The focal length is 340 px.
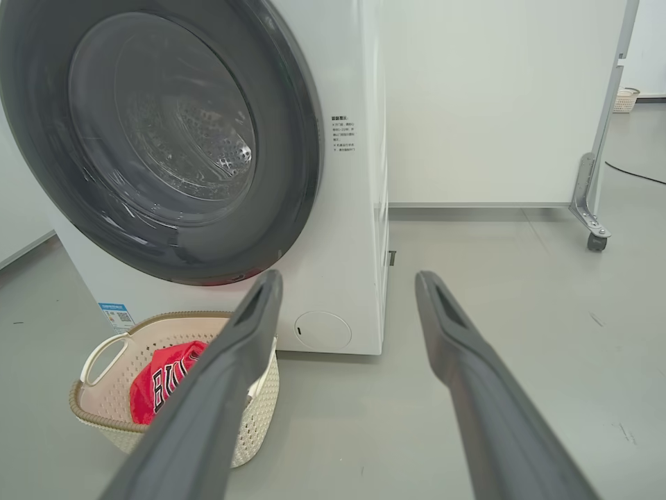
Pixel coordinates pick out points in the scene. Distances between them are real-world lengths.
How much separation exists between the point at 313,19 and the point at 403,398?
0.536 m

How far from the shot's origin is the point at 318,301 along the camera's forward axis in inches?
21.62

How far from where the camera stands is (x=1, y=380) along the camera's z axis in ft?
2.232

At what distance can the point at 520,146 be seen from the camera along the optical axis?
35.44 inches

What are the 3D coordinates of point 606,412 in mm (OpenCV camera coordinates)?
(410, 245, 505)

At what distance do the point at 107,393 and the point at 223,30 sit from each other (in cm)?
51.5

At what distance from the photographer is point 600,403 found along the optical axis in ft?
1.710

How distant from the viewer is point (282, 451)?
50.0 centimetres

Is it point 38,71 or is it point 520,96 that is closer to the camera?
point 38,71

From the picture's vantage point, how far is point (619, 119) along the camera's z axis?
76.81 inches

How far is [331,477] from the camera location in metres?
0.464

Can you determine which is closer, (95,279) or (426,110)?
(95,279)

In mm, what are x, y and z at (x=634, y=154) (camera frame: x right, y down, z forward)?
(1313, -416, 1459)

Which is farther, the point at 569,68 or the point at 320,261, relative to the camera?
the point at 569,68

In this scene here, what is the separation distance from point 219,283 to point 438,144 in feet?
2.333

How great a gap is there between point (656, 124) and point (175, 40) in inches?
96.74

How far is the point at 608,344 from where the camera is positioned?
2.014 ft

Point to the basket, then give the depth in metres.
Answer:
(113,424), 0.405 metres
